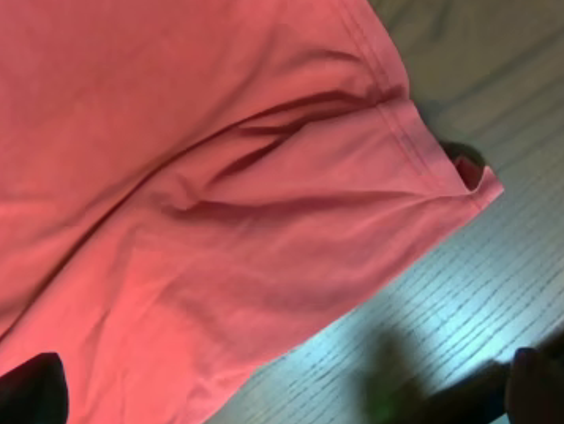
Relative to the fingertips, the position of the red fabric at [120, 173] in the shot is higher.
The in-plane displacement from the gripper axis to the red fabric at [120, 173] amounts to 10.6 cm to the left and 4.7 cm down.
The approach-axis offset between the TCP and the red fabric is 23.6 cm.
